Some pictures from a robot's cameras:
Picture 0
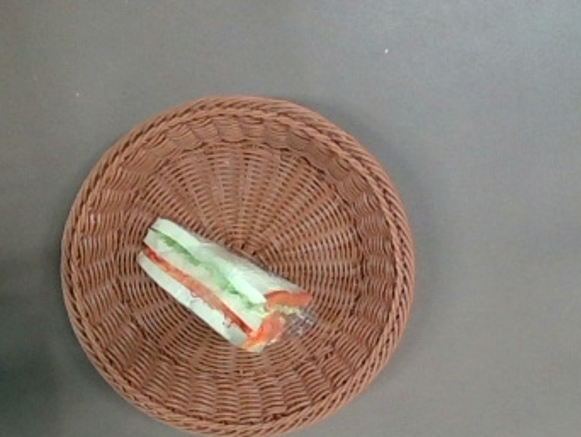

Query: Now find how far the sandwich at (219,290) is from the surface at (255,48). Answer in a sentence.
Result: The distance from the surface at (255,48) to the sandwich at (219,290) is 8.3 inches.
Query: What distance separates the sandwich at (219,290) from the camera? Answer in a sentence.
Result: Along the camera's viewing axis, the sandwich at (219,290) is 19.5 inches out.
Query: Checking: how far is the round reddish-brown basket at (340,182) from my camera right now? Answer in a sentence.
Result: The range from the camera to the round reddish-brown basket at (340,182) is 22.2 inches.
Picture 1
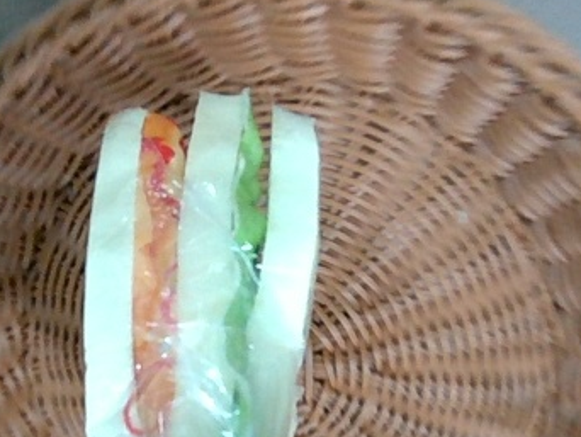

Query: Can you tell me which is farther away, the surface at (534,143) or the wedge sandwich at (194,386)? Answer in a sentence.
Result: When the surface at (534,143) and the wedge sandwich at (194,386) are compared by camera distance, the farther is the surface at (534,143).
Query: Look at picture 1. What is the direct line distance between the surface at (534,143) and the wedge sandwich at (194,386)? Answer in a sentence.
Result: As the crow flies, the surface at (534,143) to the wedge sandwich at (194,386) is 5.8 inches.
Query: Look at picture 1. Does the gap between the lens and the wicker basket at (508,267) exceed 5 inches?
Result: Yes
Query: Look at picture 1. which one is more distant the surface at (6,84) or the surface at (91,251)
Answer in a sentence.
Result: From the camera's viewpoint, the farther of the surface at (6,84) and the surface at (91,251) is the surface at (6,84).
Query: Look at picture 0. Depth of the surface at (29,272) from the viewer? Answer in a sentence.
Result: The picture puts the surface at (29,272) at a depth of 23.3 inches.
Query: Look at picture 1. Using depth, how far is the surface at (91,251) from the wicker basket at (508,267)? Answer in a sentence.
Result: The wicker basket at (508,267) lies at a distance from the surface at (91,251) of about 6.6 inches.
